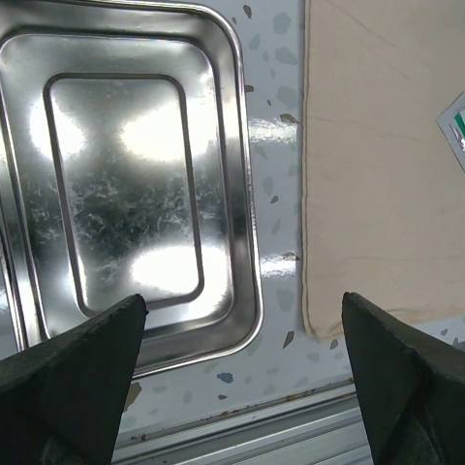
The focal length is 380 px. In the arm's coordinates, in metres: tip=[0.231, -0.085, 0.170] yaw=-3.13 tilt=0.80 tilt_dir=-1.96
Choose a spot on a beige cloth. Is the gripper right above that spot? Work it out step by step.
Beige cloth: at (399, 232)
Where the gripper would land: (176, 244)
Offset right in the picture ≈ 0.220 m
Offset up in the picture ≈ 0.001 m
Picture right, in the arm's axes = (cos(yaw), sin(yaw)) = (cos(-3.13), sin(-3.13)) = (-1.000, -0.012)
Picture up, in the arm's axes = (-sin(yaw), cos(yaw)) = (0.012, -1.000)
Move = offset right × picture right + offset up × picture up = 0.220 × (-1.000, -0.012) + 0.001 × (0.012, -1.000) = (-0.220, -0.004) m
Target = tip + move = (0.231, -0.085) + (-0.220, -0.004) = (0.011, -0.089) m
Distance to move = √((-0.220)² + (-0.004)²) = 0.220 m
Lined up (within 0.02 m)? 0.220 ≥ 0.02, so no
